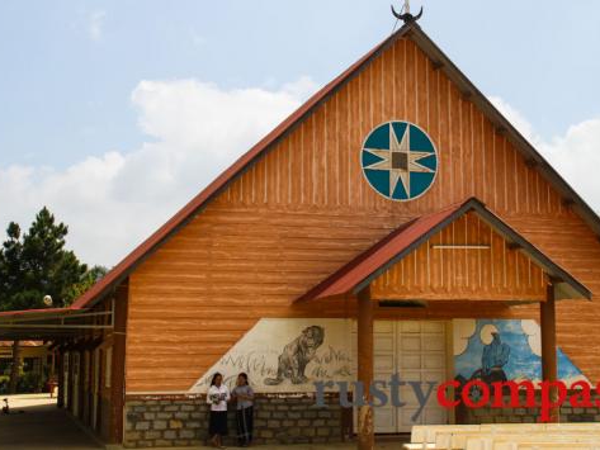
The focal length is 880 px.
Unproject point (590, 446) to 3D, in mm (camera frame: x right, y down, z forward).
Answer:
(3353, 2563, 10059)

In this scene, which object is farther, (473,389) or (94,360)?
(94,360)

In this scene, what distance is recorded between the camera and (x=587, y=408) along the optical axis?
1841 centimetres

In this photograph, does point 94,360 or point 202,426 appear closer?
point 202,426

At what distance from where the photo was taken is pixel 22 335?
24.5m

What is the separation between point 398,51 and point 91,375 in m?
10.9

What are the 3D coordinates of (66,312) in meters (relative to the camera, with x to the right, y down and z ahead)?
(-4.31, 1.62, 16.35)

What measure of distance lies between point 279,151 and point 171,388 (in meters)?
5.07

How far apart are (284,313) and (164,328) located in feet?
7.63

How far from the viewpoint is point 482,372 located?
17864mm

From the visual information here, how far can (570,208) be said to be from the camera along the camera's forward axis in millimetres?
18796

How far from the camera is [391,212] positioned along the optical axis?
58.9 ft

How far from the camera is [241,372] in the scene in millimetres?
16596

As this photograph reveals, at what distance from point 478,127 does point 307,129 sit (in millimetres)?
3801

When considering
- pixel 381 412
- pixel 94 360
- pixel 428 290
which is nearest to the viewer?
pixel 428 290

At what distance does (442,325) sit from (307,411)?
11.4 ft

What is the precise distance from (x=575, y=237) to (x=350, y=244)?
5021 mm

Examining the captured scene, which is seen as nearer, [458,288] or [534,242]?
[458,288]

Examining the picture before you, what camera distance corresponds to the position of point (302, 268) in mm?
17254

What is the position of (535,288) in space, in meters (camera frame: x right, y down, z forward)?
(4.03, 1.08, 14.91)

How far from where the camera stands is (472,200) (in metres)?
14.4

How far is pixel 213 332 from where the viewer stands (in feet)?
54.3

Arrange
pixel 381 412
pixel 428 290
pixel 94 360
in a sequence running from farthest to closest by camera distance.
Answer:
1. pixel 94 360
2. pixel 381 412
3. pixel 428 290
